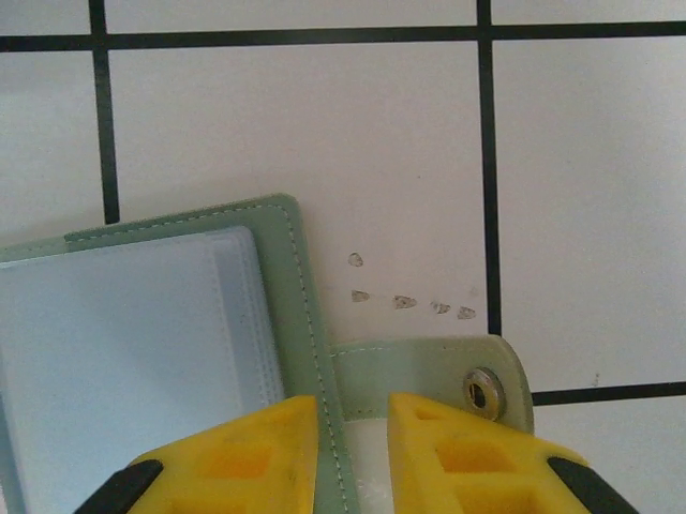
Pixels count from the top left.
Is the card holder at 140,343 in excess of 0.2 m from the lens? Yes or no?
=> No.
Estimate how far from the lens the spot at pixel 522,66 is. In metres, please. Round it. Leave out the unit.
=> 0.11
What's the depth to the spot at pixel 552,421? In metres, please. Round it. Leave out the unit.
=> 0.12
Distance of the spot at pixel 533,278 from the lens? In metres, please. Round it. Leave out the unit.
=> 0.12
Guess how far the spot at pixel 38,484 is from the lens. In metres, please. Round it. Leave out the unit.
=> 0.10
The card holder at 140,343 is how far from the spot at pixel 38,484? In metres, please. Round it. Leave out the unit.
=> 0.04
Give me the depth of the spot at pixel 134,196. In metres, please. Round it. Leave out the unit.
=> 0.11
